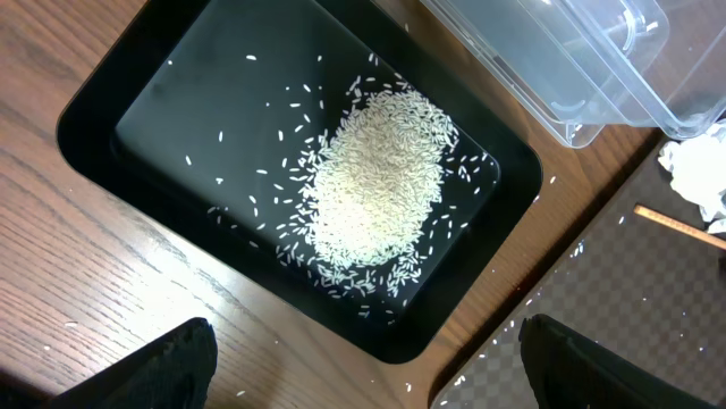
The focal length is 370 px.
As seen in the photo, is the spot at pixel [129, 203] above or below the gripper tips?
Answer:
above
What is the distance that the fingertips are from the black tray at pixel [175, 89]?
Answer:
227 mm
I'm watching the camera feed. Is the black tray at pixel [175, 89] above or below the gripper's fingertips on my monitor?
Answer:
above
